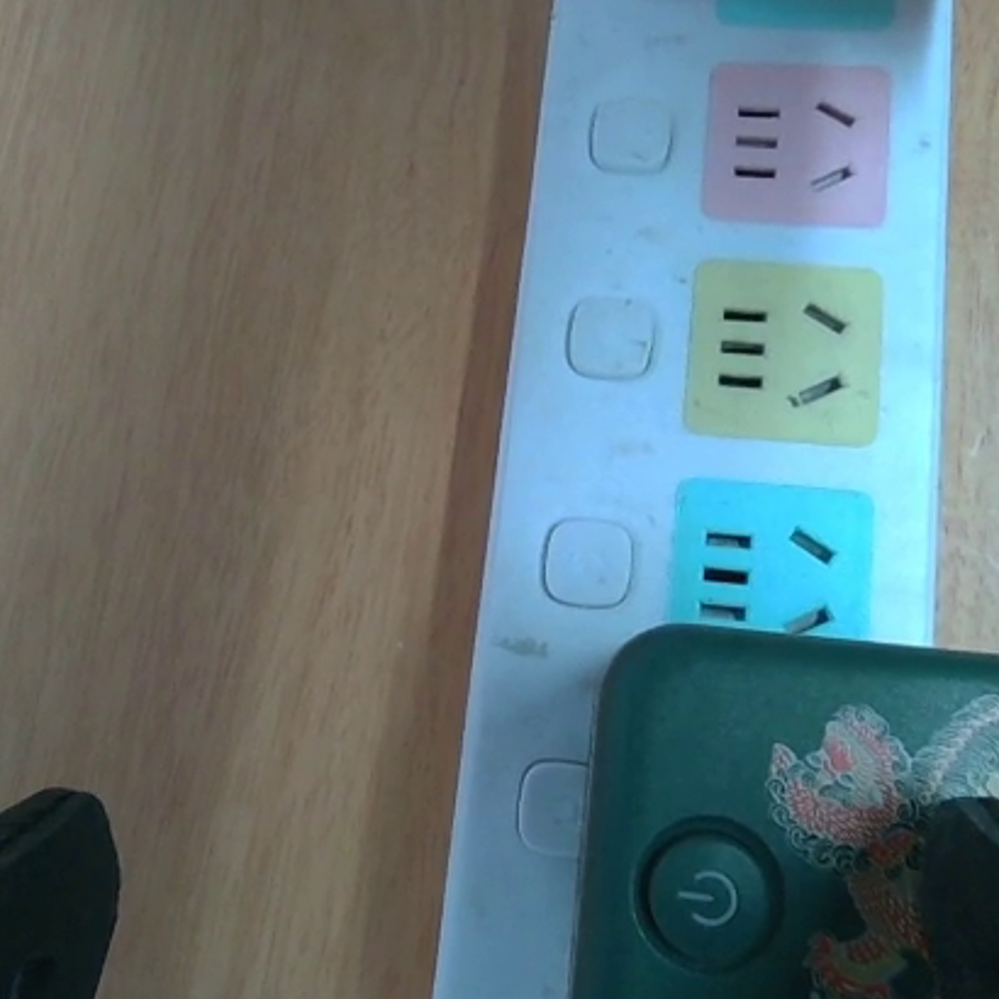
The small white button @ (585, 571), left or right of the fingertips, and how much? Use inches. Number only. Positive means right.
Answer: 0.4
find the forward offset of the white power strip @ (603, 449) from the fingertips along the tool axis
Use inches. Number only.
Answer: 3.5
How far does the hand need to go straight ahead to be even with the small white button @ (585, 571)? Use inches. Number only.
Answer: 2.9
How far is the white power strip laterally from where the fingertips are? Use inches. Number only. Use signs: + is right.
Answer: 0.6
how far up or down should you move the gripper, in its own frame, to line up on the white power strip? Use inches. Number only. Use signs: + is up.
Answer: 0.3
